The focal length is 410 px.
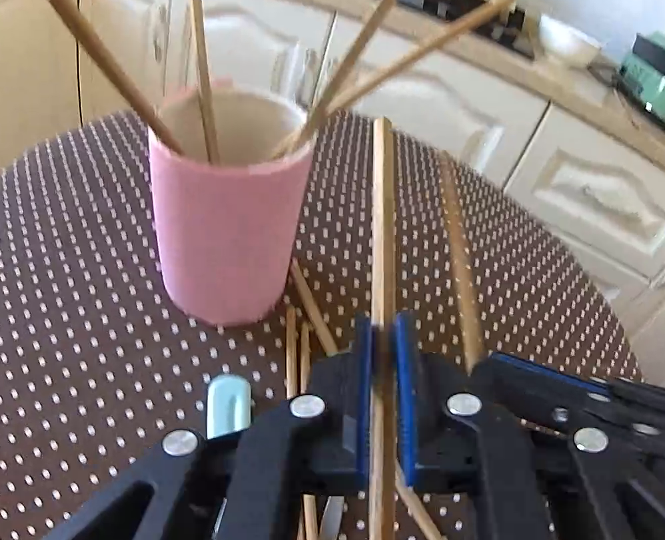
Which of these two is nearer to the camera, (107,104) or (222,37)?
(222,37)

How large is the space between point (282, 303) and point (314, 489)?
18.2 centimetres

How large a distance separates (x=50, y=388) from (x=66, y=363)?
0.057 feet

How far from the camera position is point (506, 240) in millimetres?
344

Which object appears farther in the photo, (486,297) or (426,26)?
(426,26)

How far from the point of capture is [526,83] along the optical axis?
55.1cm

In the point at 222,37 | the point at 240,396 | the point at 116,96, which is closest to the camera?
the point at 240,396

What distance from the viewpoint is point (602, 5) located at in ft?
2.498

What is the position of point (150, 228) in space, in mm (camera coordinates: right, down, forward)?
(-124, -25, 259)

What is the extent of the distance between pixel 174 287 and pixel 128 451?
0.093 metres

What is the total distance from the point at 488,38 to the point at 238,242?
638 millimetres

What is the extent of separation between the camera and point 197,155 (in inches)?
7.68

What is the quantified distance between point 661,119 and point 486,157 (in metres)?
0.399

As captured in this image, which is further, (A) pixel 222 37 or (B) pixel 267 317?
(A) pixel 222 37

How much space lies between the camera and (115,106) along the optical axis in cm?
98.4

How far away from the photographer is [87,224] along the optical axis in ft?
0.813

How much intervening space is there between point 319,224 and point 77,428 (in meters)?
0.213

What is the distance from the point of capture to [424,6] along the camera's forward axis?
25.39 inches

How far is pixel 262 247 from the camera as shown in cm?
19.8

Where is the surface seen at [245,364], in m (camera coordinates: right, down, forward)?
(-0.047, 0.051, 0.213)

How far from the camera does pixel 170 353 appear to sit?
0.677ft

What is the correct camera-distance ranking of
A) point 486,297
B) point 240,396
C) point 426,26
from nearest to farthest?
point 240,396 → point 486,297 → point 426,26

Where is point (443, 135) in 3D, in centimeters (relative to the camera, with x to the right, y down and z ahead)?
(19.4, -23.6, 67.6)
